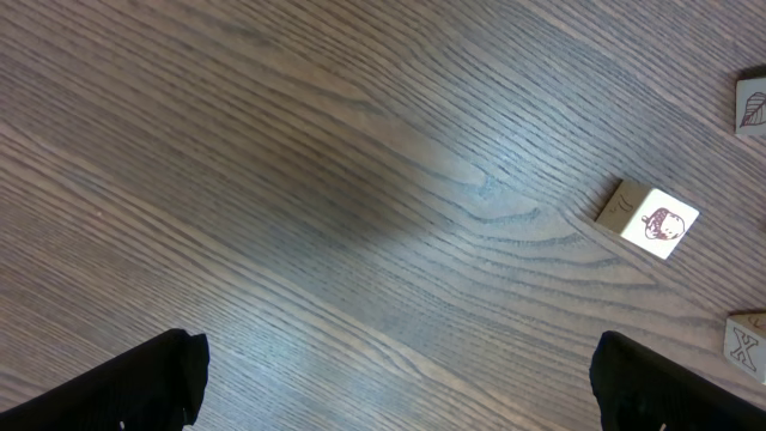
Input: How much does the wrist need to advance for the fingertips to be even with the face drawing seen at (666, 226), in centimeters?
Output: 11.2 cm.
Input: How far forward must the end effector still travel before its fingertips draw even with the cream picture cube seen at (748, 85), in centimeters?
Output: 15.0 cm.
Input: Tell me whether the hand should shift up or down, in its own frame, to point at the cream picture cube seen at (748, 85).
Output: Up.
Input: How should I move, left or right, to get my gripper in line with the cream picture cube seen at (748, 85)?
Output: Right.
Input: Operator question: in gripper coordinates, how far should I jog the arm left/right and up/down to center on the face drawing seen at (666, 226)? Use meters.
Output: Right 0.151 m, down 0.024 m.
